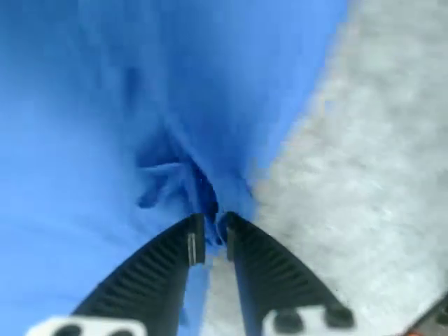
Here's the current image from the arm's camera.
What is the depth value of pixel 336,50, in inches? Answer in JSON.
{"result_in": 4}
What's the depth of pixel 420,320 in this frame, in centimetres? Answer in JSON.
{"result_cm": 22}
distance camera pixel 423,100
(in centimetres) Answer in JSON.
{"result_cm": 11}
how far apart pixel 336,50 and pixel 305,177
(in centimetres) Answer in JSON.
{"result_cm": 5}
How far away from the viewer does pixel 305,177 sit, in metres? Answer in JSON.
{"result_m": 0.14}
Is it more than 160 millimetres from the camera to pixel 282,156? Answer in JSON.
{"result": false}
